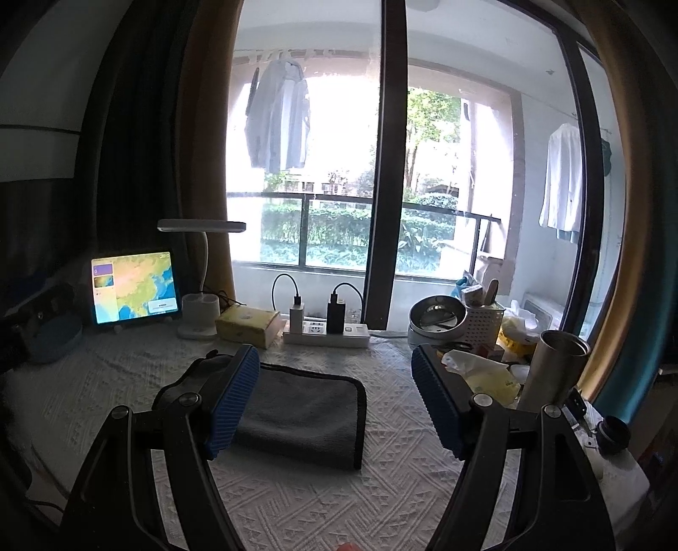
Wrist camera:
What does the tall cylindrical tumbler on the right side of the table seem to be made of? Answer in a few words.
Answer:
Brushed metal, likely stainless steel
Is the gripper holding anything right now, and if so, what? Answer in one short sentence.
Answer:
The gripper isn't holding anything; its jaws are wide open.
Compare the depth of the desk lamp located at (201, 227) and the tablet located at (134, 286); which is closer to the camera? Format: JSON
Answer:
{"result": "desk lamp"}
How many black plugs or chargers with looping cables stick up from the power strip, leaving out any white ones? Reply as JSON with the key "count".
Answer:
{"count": 1}
